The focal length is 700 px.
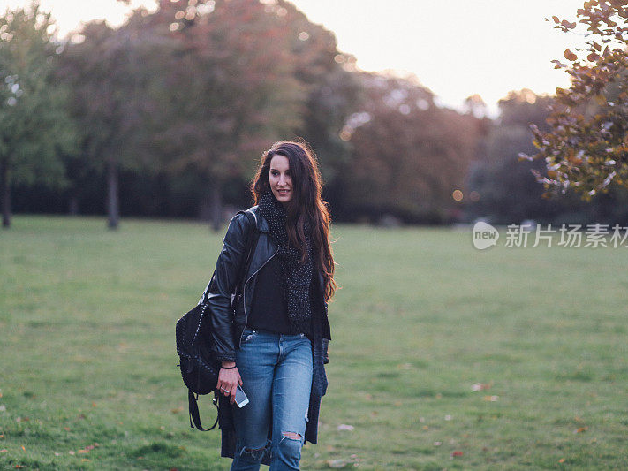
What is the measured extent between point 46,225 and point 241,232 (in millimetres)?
36499

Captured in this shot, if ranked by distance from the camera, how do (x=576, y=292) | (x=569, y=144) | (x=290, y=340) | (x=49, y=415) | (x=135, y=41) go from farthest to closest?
(x=135, y=41)
(x=576, y=292)
(x=49, y=415)
(x=569, y=144)
(x=290, y=340)

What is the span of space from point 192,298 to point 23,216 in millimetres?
41447

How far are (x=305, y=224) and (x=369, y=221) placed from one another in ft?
196

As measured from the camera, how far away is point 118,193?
5766 centimetres

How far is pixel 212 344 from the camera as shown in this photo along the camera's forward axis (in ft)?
12.1

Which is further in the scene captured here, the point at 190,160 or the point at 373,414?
the point at 190,160

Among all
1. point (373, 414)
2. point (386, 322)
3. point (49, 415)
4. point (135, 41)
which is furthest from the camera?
point (135, 41)

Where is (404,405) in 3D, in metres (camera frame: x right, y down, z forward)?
(1.01, 1.89, 7.86)

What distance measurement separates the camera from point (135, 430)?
6187mm

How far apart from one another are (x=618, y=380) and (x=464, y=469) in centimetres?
400

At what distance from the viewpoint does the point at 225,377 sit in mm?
3641

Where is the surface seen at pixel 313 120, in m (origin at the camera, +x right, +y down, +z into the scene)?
(-0.06, -8.23, 50.50)

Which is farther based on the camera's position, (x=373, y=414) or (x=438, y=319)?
(x=438, y=319)

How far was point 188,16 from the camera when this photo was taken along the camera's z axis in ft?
134

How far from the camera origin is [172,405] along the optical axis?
24.4 feet

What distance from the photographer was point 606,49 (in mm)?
4317

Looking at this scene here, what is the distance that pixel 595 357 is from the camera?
10289 mm

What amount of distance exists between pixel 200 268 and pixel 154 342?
385 inches

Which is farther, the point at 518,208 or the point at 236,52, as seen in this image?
the point at 518,208

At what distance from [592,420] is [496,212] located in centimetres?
5704

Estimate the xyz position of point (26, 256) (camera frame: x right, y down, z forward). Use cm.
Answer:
(-792, 58, 1939)

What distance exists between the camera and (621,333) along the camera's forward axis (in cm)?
1212
